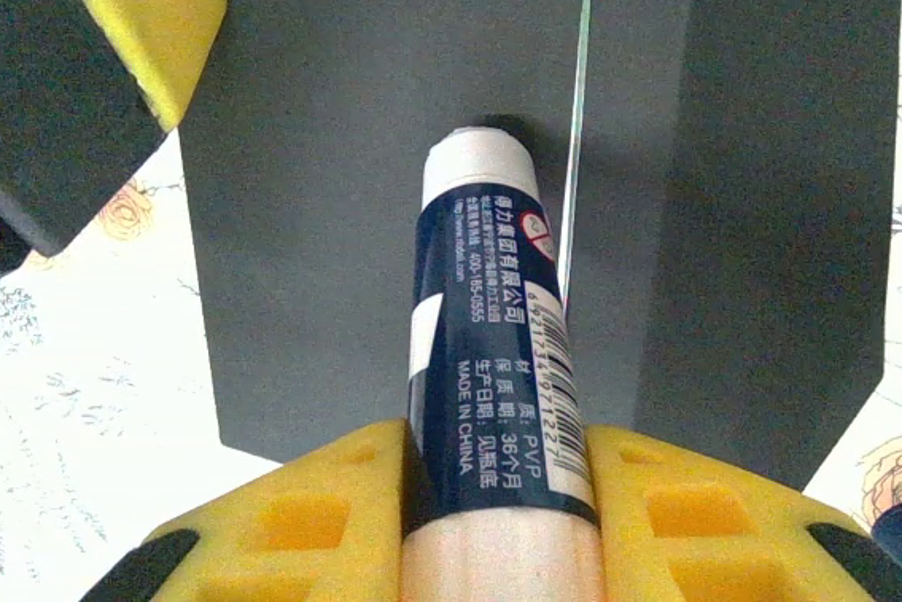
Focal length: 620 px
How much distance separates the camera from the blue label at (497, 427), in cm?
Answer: 7.6
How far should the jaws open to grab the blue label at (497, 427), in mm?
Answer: 23
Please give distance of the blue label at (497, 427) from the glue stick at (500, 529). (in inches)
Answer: 0.5
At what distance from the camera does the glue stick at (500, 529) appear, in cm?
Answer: 6.8
